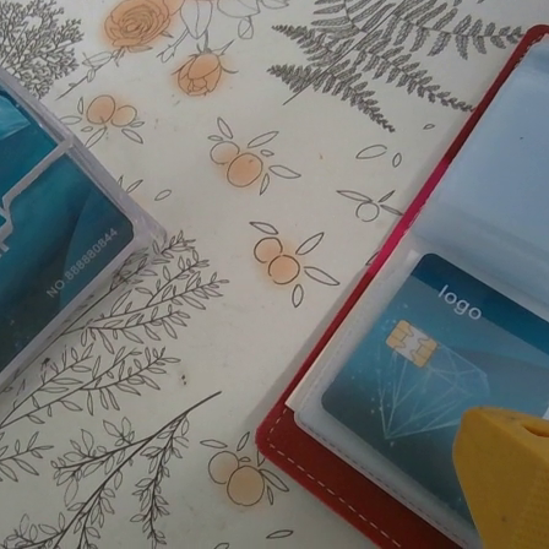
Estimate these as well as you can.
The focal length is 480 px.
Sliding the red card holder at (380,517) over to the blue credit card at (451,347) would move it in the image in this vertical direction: up.
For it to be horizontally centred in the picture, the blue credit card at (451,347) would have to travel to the left.
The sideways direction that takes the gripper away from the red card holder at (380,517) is left.
